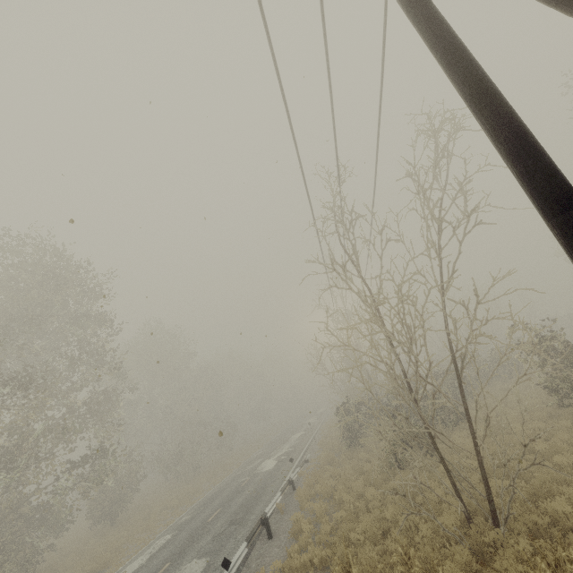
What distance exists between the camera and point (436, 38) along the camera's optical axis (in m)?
2.87

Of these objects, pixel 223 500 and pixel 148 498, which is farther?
pixel 148 498

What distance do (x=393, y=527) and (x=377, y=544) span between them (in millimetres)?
853

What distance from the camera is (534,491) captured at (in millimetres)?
7746

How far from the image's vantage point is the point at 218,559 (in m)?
10.8

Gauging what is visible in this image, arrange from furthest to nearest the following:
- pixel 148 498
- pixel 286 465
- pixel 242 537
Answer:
pixel 148 498 > pixel 286 465 > pixel 242 537

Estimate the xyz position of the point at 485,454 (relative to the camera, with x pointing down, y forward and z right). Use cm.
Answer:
(666, 1136, 790)

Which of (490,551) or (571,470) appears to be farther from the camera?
(571,470)

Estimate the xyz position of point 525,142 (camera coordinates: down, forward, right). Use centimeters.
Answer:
(-117, 234, 195)

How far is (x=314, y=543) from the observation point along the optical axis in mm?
9914

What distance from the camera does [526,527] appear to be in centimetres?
681

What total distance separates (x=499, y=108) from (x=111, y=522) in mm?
30968

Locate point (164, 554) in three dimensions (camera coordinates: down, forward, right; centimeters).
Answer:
(1207, 1290, -550)

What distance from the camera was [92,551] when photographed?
16.9 metres

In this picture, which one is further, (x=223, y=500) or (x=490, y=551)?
(x=223, y=500)

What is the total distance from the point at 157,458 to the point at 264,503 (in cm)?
2152

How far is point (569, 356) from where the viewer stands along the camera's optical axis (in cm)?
1252

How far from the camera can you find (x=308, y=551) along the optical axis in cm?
903

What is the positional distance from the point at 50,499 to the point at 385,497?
53.9 ft

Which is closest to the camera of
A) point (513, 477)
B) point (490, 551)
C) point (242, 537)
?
point (513, 477)

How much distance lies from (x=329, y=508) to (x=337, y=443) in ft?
33.4
